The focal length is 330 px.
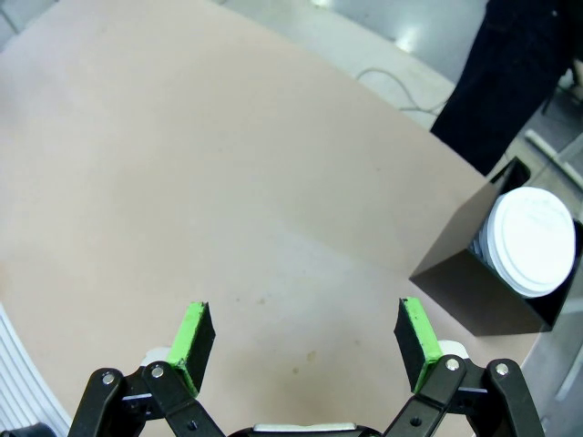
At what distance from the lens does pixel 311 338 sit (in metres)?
0.338

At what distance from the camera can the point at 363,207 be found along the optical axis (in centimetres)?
38.2

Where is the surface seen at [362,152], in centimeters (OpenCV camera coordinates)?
(8.8, -9.1, 40.4)

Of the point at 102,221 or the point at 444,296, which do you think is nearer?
the point at 444,296

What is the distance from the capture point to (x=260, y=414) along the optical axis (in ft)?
1.027

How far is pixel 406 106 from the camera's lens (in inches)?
59.39

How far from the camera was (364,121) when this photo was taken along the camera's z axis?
41.9cm

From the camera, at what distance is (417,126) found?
1.367ft

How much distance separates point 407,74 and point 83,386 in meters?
1.836

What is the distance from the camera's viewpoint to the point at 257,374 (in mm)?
327

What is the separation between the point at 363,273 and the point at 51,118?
0.553 metres

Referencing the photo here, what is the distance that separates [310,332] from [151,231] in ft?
0.721

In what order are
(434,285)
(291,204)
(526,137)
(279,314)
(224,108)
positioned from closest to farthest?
(434,285) < (279,314) < (291,204) < (224,108) < (526,137)

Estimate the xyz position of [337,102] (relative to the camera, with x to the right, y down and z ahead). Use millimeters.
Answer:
(62, -167, 428)

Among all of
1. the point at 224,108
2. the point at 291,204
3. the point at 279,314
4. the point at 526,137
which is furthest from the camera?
the point at 526,137

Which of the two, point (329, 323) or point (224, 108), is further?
point (224, 108)

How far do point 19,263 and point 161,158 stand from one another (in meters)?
0.273

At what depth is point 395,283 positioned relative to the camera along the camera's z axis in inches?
13.93

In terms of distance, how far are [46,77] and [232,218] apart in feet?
1.697

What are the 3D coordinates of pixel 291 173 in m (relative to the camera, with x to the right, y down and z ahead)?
(0.000, -0.062, 0.396)

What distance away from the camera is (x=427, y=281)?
1.050 feet

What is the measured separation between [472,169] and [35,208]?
0.628m

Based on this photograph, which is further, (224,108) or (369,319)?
(224,108)
